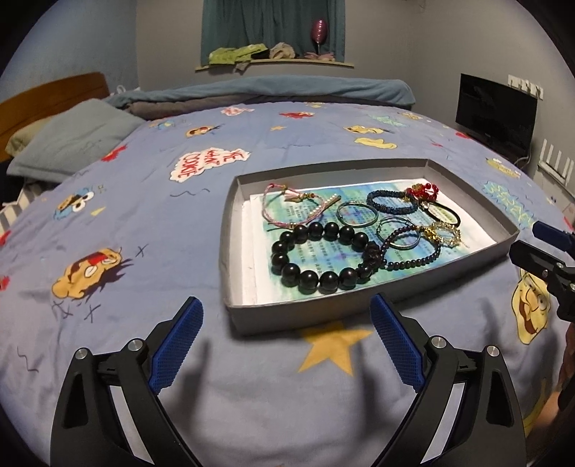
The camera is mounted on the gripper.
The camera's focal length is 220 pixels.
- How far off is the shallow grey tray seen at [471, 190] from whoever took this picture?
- 209 millimetres
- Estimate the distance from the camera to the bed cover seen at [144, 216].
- 254 millimetres
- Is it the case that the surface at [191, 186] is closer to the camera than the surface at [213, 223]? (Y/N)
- N
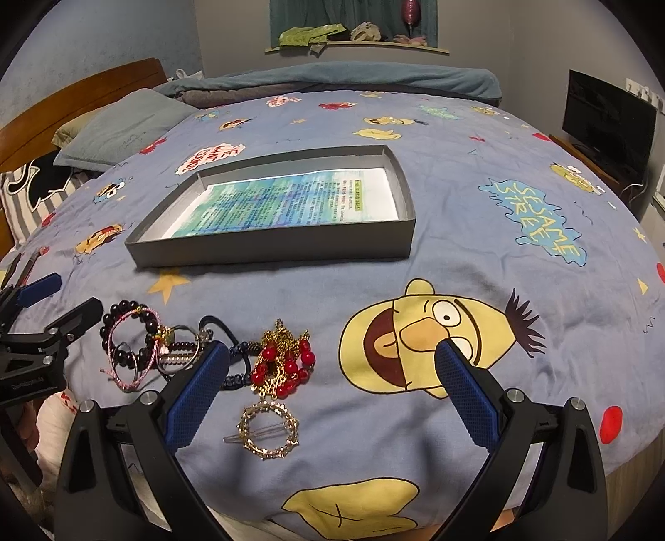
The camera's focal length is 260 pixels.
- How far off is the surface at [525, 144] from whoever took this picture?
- 445 millimetres
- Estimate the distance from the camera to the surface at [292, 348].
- 169 millimetres
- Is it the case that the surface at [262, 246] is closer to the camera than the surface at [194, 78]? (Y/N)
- Y
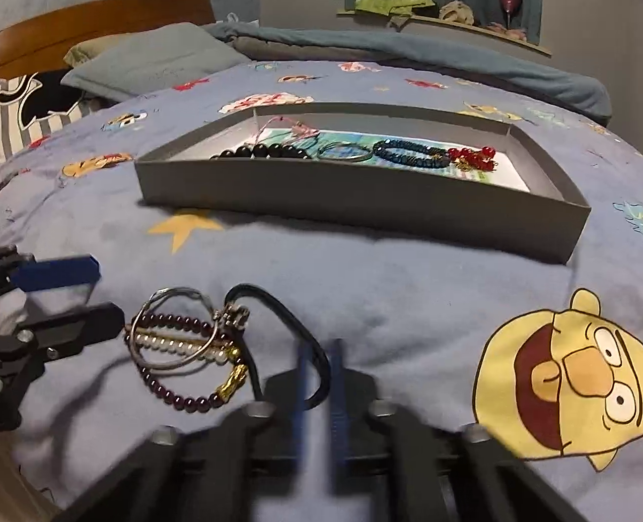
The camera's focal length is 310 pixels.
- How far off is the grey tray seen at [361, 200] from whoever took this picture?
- 150 millimetres
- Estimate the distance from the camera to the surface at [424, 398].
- 99 millimetres
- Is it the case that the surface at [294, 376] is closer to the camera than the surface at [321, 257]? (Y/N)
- Y
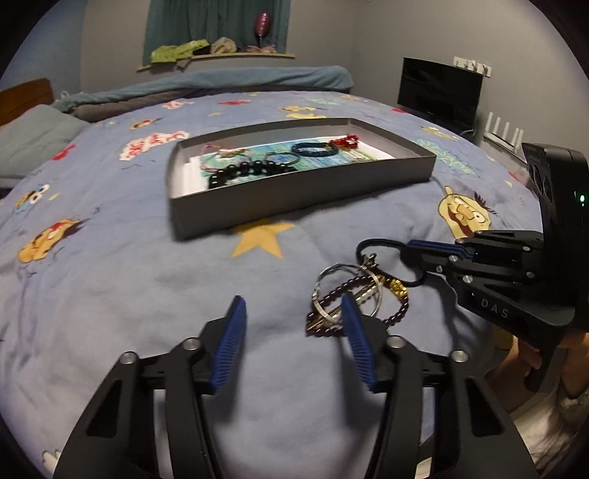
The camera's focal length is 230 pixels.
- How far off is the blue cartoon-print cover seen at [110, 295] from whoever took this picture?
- 113 millimetres
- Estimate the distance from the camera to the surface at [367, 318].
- 93 millimetres
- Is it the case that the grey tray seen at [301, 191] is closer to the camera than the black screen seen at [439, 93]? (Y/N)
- Y
